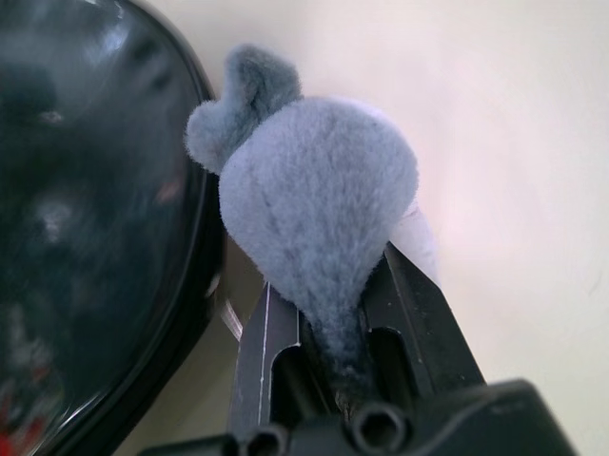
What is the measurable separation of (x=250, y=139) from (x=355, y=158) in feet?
0.076

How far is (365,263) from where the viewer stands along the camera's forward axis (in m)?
0.066

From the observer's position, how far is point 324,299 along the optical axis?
6.5 centimetres

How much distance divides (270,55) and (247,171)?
2.9cm

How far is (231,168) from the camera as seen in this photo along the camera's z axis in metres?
0.074

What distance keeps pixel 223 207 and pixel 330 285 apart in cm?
2.6

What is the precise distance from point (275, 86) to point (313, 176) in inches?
1.09

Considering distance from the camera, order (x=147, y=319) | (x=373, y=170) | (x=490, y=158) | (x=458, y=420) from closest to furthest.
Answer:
(x=458, y=420) → (x=373, y=170) → (x=147, y=319) → (x=490, y=158)

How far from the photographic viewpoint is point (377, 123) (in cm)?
7.2

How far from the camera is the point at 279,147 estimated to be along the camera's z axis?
0.228ft

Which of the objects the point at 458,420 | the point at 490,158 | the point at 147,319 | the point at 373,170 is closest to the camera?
the point at 458,420

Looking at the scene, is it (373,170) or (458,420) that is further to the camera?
(373,170)

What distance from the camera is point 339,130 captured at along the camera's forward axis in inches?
2.74

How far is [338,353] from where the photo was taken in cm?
6.6

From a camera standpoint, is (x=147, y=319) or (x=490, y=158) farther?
(x=490, y=158)

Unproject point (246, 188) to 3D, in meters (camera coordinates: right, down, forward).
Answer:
(-0.010, -0.007, 0.070)

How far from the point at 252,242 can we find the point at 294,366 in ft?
0.075

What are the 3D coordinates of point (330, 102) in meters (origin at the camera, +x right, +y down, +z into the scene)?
(0.006, -0.025, 0.073)

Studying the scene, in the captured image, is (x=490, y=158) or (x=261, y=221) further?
(x=490, y=158)

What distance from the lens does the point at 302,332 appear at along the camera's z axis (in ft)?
0.211

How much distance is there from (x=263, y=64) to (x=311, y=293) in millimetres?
50

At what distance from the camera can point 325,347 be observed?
0.066 m

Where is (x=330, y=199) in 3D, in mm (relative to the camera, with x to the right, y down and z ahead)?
(5, -5, 65)
